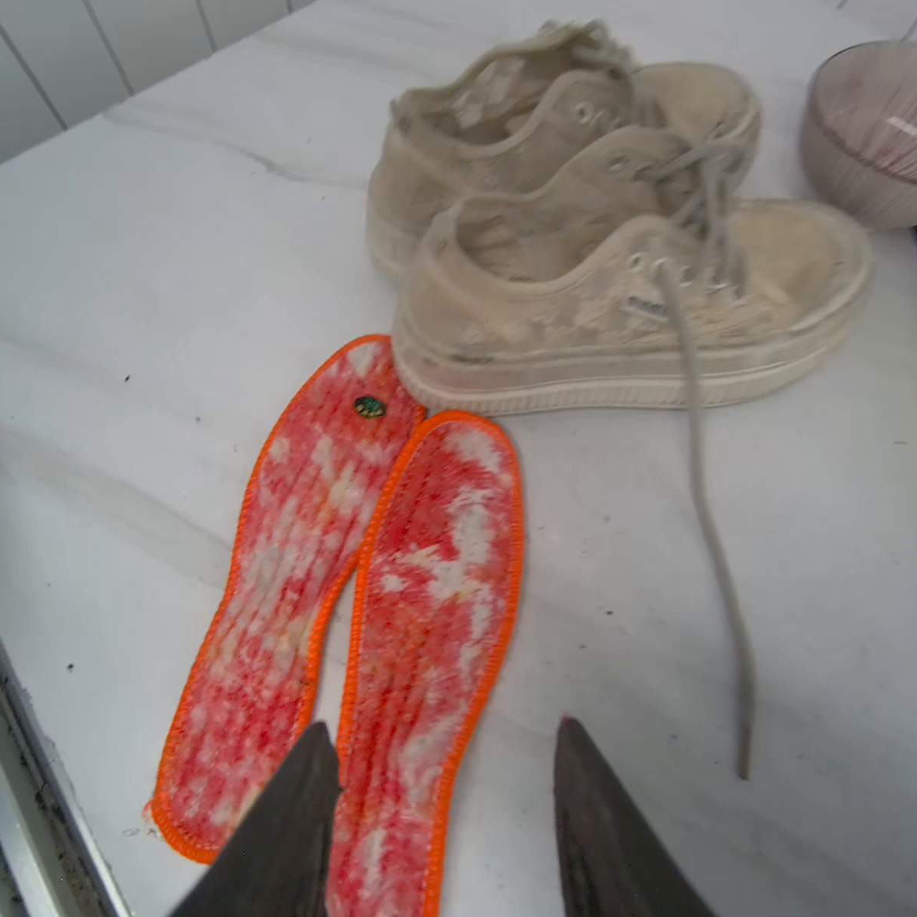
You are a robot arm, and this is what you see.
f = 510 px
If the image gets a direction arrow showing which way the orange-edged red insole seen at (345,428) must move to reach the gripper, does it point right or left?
right
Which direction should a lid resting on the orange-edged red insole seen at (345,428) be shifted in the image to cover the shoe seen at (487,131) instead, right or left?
right
